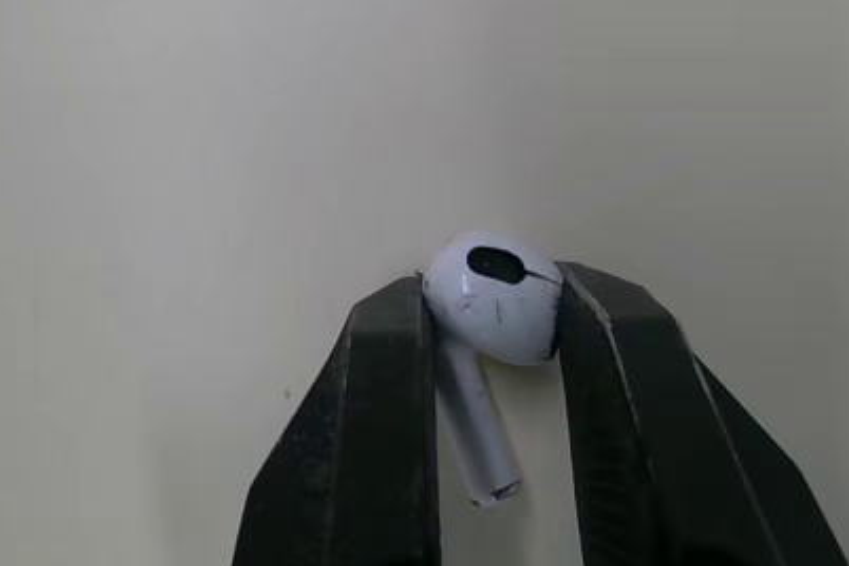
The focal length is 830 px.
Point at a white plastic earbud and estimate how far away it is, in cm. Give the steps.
Pixel: (491, 288)
Edges: (471, 494), (497, 235)
Span in pixels = √((497 − 471)² + (494 − 235)²) = 260 px
True span ≈ 3.1 cm
Distance = focal length × true span ÷ span in pixels = 830 × 3.1 ÷ 260 = 9.9 cm
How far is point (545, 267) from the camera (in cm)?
9.2
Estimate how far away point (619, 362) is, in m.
0.073
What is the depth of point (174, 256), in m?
0.106
